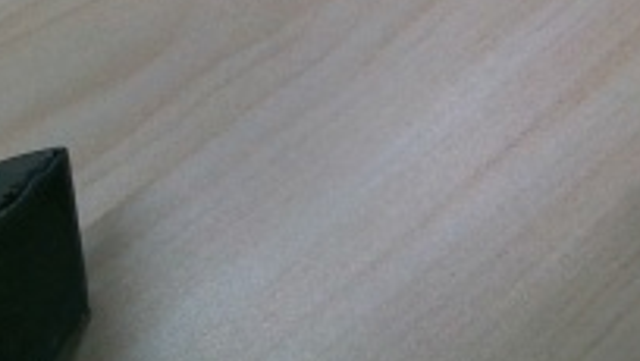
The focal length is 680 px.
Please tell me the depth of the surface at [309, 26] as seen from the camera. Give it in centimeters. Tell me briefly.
Measured from the camera, the surface at [309, 26] is 11.6 centimeters away.

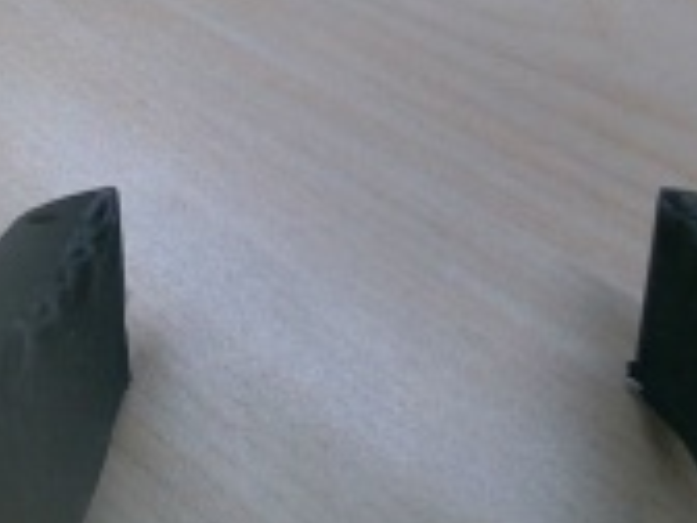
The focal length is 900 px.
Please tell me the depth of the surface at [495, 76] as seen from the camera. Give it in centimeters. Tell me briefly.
Measured from the camera, the surface at [495, 76] is 12.9 centimeters away.

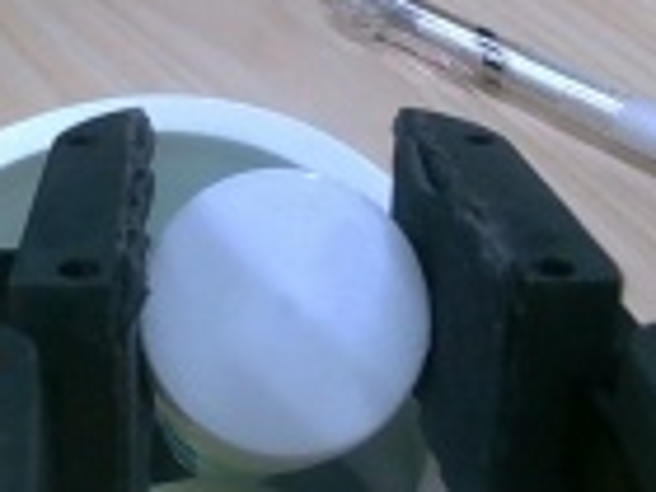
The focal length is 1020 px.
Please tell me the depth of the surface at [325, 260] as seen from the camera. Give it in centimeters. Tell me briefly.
Measured from the camera, the surface at [325, 260] is 9.3 centimeters away.

